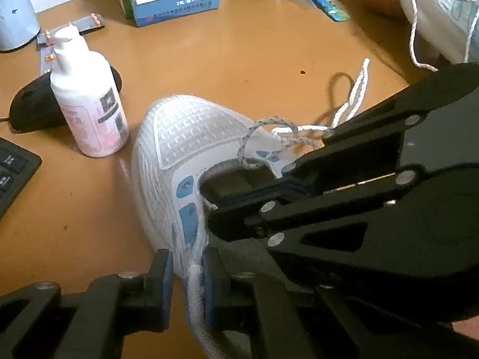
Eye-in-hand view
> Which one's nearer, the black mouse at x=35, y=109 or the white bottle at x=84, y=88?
the white bottle
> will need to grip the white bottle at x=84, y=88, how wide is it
4 cm
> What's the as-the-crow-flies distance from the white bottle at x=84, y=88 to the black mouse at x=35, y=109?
10 cm
